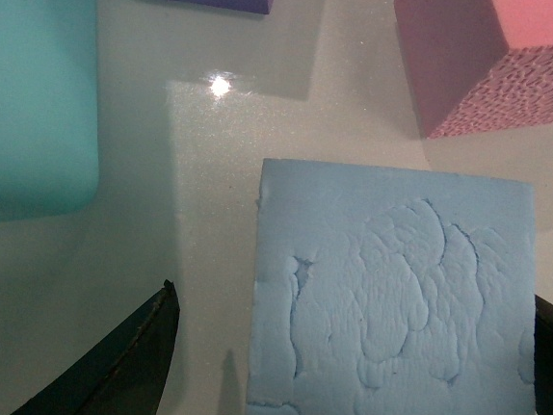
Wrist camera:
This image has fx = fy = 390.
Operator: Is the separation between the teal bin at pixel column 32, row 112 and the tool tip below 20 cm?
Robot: Yes.
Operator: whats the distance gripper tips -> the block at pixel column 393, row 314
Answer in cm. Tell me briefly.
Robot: Estimated at 2.7 cm.
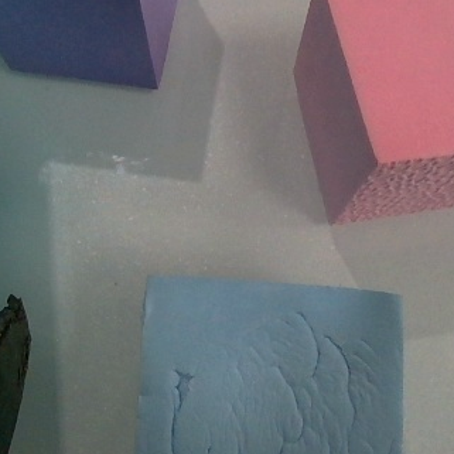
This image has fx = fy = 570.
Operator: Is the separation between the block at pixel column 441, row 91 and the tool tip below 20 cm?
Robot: Yes.
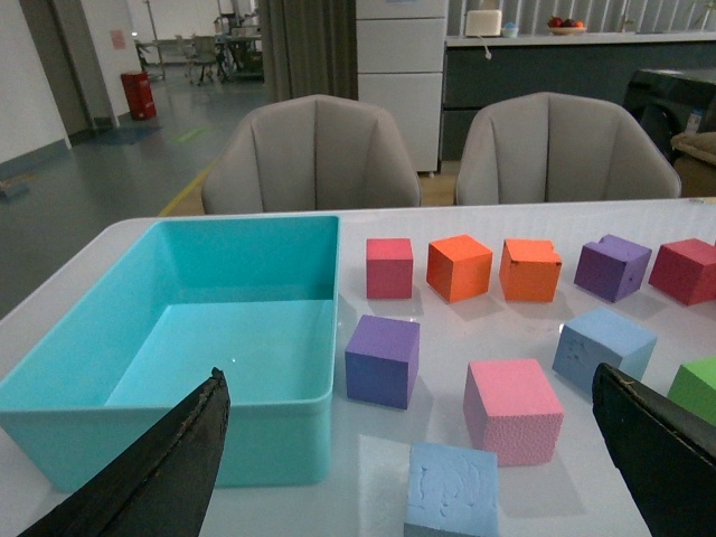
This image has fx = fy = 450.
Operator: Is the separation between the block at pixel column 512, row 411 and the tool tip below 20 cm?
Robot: No.
